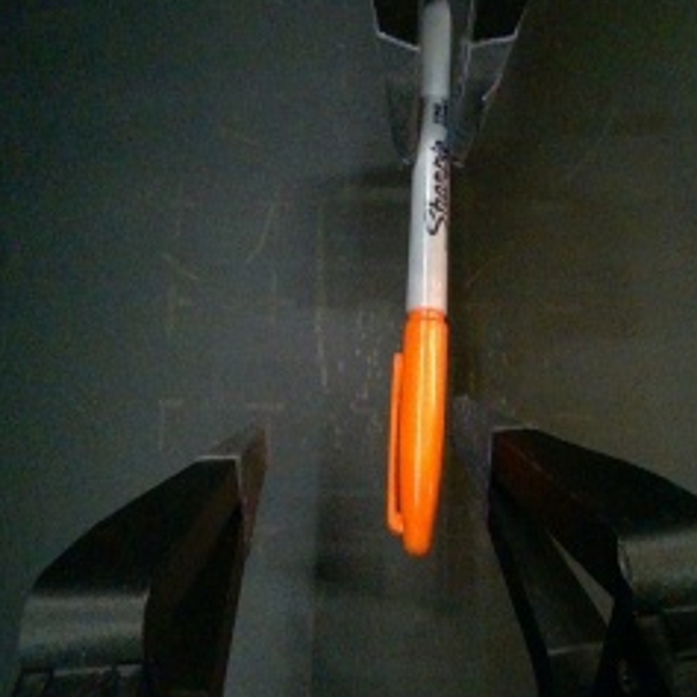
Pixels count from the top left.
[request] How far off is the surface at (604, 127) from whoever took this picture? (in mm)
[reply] 207
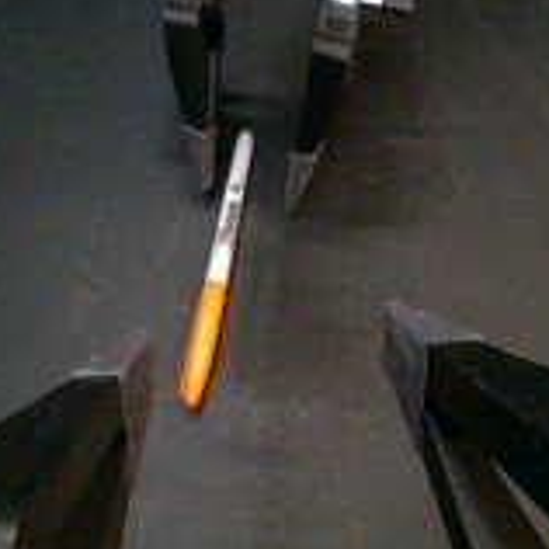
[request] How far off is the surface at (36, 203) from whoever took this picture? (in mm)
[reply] 332
